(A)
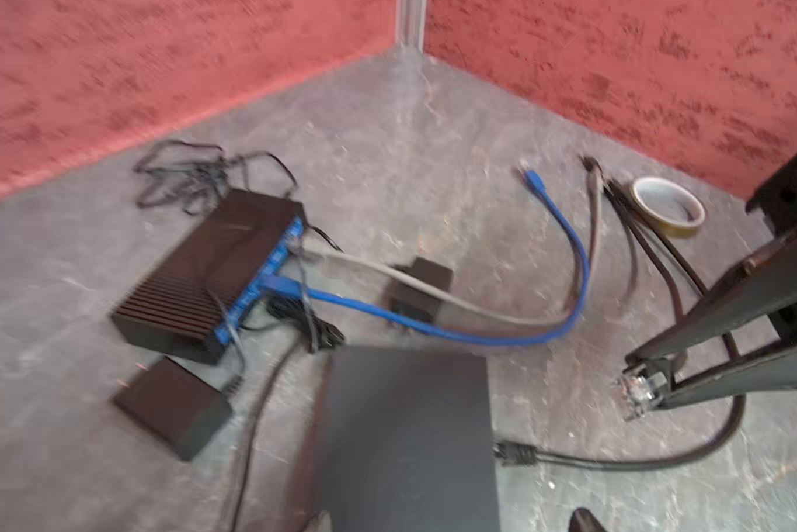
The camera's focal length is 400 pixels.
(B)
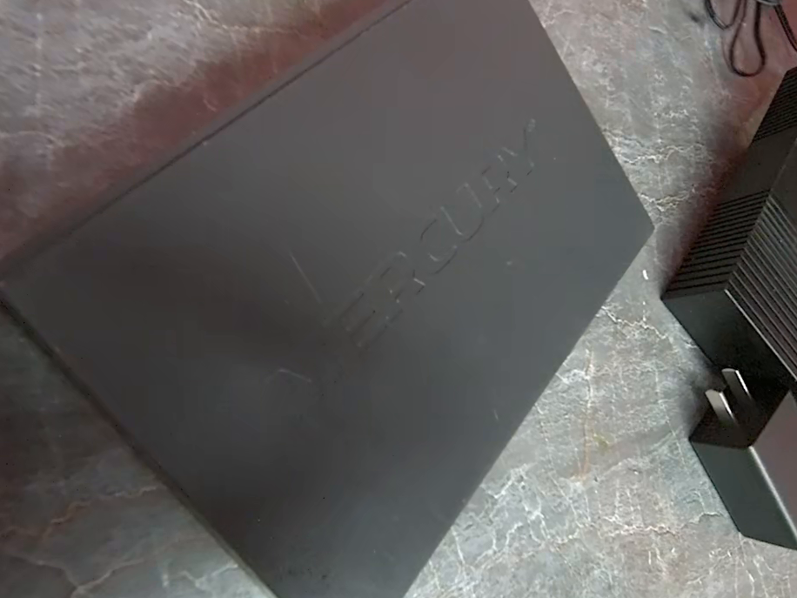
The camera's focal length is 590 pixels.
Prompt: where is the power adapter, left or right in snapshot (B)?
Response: right

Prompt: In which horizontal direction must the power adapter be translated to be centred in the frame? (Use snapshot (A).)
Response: right

